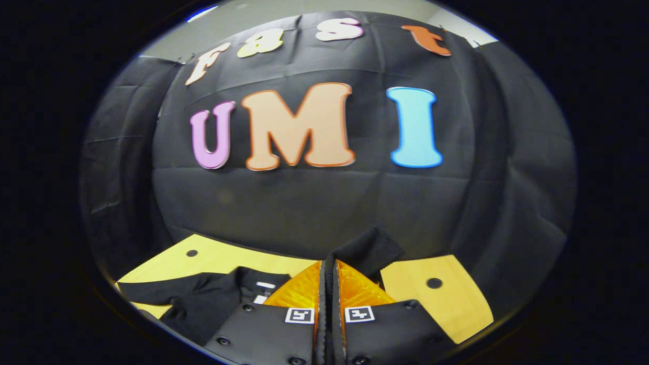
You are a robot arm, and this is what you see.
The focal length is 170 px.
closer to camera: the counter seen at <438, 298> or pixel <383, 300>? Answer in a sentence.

Pretty sure it's pixel <383, 300>.

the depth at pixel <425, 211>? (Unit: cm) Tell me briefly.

About 45.9 centimetres from the camera.

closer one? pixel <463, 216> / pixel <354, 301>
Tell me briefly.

Pixel <354, 301>, it seems.

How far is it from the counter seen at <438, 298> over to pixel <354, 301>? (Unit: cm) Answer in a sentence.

That's roughly 42.0 centimetres.

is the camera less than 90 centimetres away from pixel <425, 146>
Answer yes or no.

Yes

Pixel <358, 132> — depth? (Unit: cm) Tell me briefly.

Around 46.5 centimetres.

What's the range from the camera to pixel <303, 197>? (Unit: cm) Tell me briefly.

Somewhere near 51.5 centimetres.

